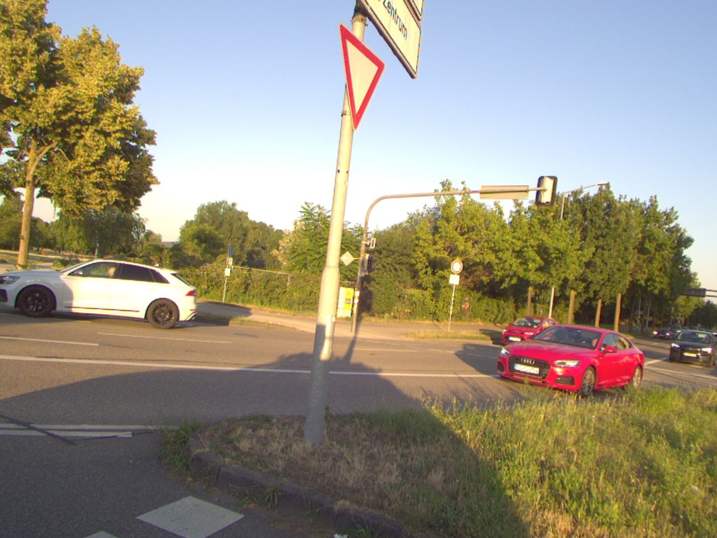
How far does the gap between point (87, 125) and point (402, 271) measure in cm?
2180

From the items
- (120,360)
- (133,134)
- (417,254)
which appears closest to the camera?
(120,360)

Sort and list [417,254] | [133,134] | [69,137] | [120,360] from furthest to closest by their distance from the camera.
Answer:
[417,254] → [133,134] → [69,137] → [120,360]

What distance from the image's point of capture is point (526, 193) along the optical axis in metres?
19.3

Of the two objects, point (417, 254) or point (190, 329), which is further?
point (417, 254)

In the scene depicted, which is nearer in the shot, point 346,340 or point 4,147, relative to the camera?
point 346,340

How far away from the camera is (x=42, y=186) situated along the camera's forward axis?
22144 millimetres

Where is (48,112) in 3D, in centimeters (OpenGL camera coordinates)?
(-962, 467, -1744)

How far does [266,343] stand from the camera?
15031mm

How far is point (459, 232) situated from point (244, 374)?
26.3 m

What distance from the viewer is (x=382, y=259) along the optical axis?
3260 centimetres

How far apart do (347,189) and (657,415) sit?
6.20 metres

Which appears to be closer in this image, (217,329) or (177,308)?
(177,308)

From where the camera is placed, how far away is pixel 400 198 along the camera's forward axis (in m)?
21.8

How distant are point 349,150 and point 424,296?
37.4 m

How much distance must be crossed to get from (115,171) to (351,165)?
1672 cm

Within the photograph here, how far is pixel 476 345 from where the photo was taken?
2469cm

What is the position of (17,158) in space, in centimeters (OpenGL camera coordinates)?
(-1308, 406, -2146)

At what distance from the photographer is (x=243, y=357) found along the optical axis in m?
11.7

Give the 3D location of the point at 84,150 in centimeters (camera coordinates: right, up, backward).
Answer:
(-902, 373, -1846)

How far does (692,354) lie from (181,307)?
2327 centimetres

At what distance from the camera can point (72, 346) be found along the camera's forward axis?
32.0 ft

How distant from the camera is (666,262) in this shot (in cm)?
5534
